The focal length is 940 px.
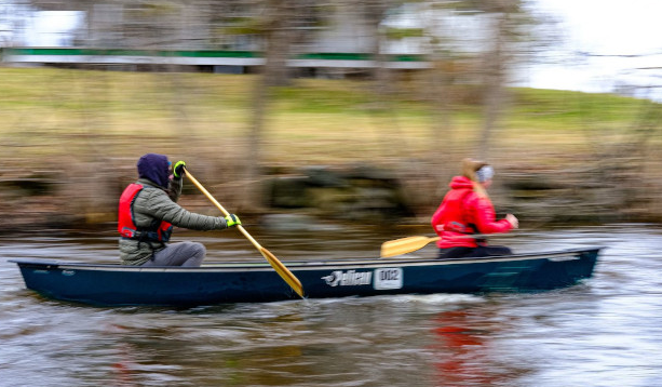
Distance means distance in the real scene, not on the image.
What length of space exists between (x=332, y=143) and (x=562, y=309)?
1116 centimetres

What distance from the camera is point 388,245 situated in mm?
9533

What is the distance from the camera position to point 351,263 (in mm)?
8536

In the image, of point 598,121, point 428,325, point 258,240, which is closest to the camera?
point 428,325

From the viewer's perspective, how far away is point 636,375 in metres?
6.30

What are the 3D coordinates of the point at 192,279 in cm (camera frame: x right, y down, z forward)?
(-121, 75, 820)

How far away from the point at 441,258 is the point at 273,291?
157 centimetres

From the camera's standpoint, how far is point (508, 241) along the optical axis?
45.5ft

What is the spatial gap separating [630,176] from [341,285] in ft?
30.9

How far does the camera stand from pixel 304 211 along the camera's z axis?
16.1 m

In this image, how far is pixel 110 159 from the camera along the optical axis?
52.0ft

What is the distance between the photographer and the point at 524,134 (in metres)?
21.9

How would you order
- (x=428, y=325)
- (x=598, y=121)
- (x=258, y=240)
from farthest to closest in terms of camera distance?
(x=598, y=121)
(x=258, y=240)
(x=428, y=325)

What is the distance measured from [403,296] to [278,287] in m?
1.19

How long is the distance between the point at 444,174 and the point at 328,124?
6786mm

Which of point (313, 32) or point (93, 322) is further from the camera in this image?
point (313, 32)

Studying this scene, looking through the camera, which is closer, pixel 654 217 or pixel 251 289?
pixel 251 289

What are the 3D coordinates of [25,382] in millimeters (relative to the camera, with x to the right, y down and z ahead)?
(-2043, 1260, 6269)

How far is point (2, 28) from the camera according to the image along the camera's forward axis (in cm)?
1393

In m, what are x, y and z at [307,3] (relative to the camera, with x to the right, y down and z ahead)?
(-0.37, -2.96, 14.60)

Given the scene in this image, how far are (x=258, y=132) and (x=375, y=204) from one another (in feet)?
8.15

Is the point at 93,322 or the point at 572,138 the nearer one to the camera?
the point at 93,322

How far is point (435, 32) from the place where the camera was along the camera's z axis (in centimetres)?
1429
